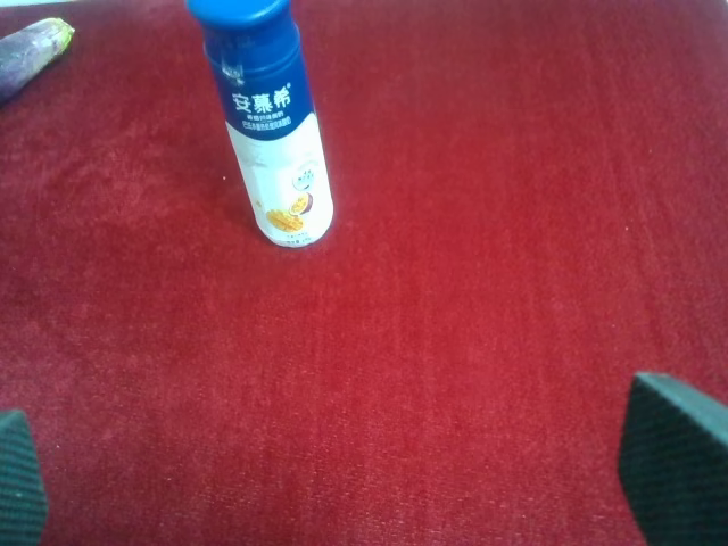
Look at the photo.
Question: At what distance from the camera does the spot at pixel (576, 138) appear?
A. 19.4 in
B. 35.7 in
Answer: A.

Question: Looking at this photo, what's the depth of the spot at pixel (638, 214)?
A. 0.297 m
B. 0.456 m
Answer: B.

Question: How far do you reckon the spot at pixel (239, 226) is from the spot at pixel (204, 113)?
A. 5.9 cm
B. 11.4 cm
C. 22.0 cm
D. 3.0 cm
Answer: B.

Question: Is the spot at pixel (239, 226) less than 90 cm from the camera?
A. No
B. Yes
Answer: B.

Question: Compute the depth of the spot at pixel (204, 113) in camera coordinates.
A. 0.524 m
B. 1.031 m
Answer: A.

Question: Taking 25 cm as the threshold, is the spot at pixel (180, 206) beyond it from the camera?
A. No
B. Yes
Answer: B.

